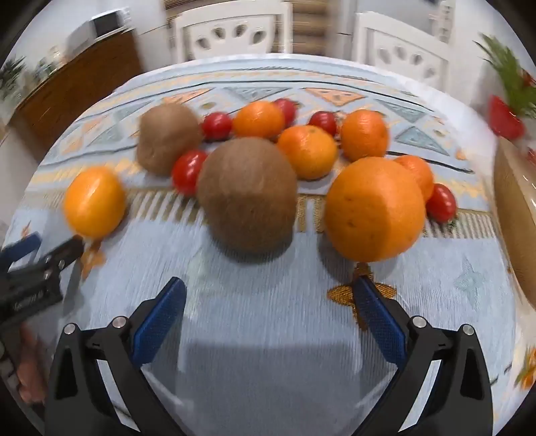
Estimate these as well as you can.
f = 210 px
width of the kiwi at [246, 182] in cm? Number only. -> 5.2
Depth of the kiwi at [246, 182] from the viewer in cm? Number only. -> 9.2
Depth of the large orange at [375, 214] from the viewer in cm? Number only. -> 8.0
How far is it from the kiwi at [246, 182] over to the large orange at [375, 214] in cm? Number only. -> 5.8
